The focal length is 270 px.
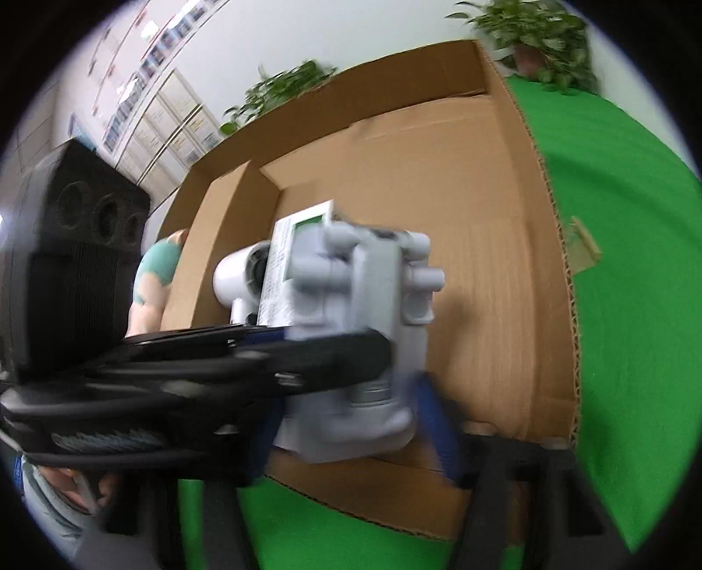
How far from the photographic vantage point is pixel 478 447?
74 mm

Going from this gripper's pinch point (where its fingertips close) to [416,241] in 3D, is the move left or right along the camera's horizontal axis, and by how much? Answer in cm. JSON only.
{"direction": "right", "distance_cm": 2.7}

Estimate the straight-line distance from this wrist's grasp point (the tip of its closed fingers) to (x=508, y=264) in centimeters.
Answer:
12.4

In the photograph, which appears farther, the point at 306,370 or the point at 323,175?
the point at 323,175

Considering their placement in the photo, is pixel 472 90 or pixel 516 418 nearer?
pixel 516 418

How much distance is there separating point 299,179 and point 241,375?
29.7 centimetres

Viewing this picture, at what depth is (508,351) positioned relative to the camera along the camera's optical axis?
0.142 meters

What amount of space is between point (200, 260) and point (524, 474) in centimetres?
28.0

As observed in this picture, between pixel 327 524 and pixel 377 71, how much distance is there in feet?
1.506

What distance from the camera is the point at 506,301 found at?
153 mm

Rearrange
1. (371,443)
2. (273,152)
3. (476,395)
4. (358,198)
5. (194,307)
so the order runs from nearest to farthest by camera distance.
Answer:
1. (371,443)
2. (476,395)
3. (194,307)
4. (358,198)
5. (273,152)

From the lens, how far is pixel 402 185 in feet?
0.755

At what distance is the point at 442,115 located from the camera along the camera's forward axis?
9.68 inches

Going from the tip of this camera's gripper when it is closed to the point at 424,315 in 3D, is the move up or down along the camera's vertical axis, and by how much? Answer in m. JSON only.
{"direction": "up", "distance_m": 0.029}

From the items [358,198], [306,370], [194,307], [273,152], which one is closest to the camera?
[306,370]

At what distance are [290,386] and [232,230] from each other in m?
0.219

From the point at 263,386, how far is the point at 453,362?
0.122 meters

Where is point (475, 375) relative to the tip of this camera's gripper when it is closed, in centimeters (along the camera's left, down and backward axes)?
(-7.2, 1.0, -1.7)

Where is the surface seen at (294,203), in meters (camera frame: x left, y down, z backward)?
(0.069, -0.110, -0.292)

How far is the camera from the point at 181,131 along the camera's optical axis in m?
1.287

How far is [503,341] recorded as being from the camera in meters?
0.146

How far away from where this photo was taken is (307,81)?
815 millimetres

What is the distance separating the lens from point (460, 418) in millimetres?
89

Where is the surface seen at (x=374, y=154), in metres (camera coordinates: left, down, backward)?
(-0.023, -0.160, -0.267)

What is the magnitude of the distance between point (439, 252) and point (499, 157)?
11.7 cm

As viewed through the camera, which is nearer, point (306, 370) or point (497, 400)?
point (306, 370)

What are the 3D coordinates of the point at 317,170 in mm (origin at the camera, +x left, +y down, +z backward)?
(45, -158, -301)
